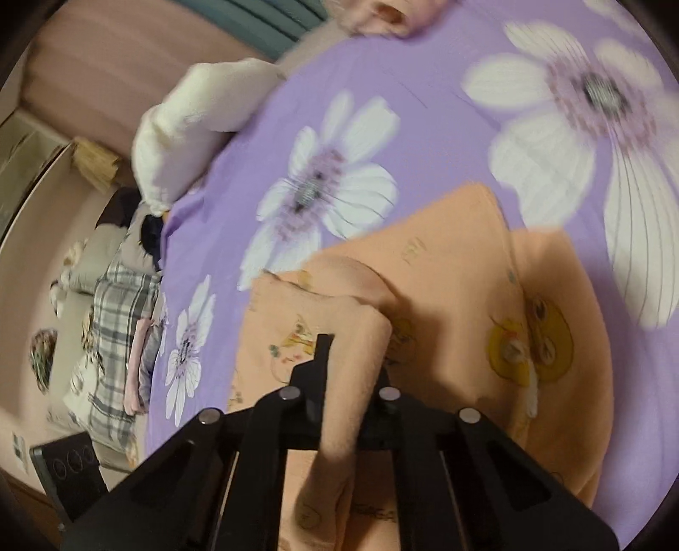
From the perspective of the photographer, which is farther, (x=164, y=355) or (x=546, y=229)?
(x=164, y=355)

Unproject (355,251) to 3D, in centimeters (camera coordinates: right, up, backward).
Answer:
(1.0, 1.7, -16.2)

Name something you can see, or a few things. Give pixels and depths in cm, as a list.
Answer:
- orange garment (467, 339): 9.5 cm
- white pillow (191, 127): 33.9 cm

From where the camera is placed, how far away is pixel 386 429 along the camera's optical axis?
71mm

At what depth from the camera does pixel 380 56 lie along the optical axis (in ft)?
0.74

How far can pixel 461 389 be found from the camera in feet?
0.29

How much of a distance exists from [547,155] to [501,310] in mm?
95

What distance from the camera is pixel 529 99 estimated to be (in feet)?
0.35

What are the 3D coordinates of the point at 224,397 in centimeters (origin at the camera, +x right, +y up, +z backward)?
(-12.0, -12.4, -23.1)

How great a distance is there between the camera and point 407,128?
0.19 metres

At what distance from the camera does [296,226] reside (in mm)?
254

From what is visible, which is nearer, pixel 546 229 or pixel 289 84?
pixel 546 229

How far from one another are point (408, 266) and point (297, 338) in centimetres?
7.6

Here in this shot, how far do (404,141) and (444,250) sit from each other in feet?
0.39

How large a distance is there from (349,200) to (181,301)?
44.4 cm

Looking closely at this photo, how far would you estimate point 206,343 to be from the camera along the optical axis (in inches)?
12.18

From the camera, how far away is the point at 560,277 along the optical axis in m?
0.08

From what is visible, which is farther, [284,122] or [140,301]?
[140,301]
